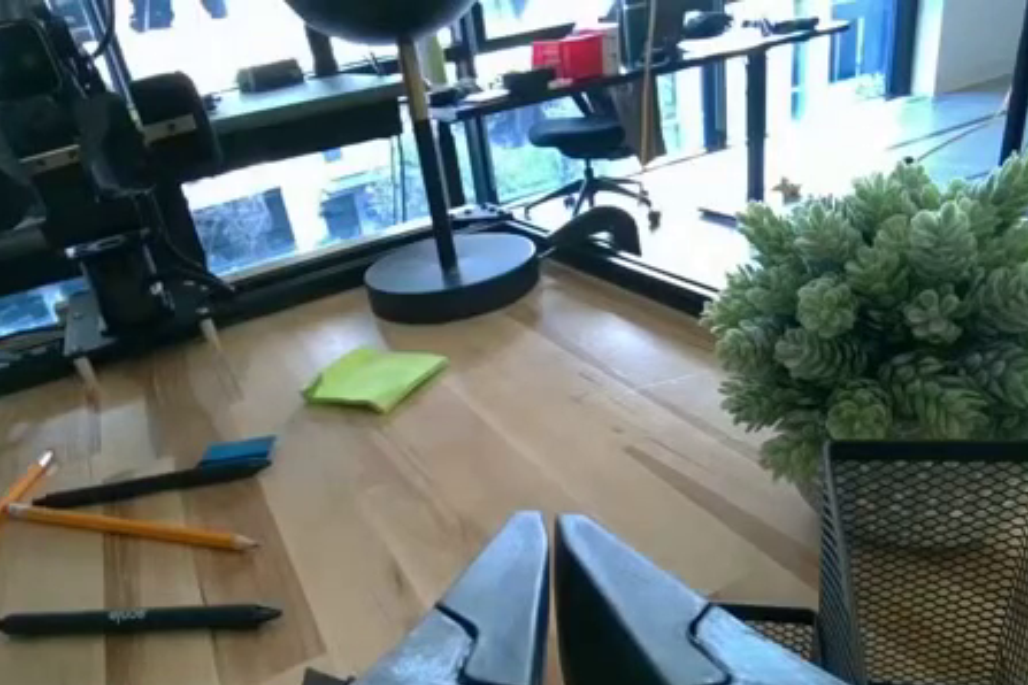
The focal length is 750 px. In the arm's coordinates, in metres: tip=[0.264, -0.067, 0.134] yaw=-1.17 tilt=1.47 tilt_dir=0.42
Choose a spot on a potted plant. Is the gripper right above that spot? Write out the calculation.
Potted plant: at (921, 320)
Going straight down, the gripper lands: below the picture
Offset right in the picture ≈ 0.128 m
Offset up in the picture ≈ 0.142 m
Picture right, in the arm's axes = (cos(yaw), sin(yaw)) = (cos(-1.17), sin(-1.17)) = (0.390, -0.921)
Picture up, in the arm's axes = (-sin(yaw), cos(yaw)) = (0.921, 0.390)
Move = offset right * picture right + offset up * picture up = 0.128 * (0.390, -0.921) + 0.142 * (0.921, 0.390) = (0.181, -0.063) m
Target = tip + move = (0.264, -0.067) + (0.181, -0.063) = (0.445, -0.130) m
Distance to move = sqrt(0.181^2 + (-0.063)^2) = 0.192 m
Lined up (within 0.02 m)? 0.192 >= 0.02, so no
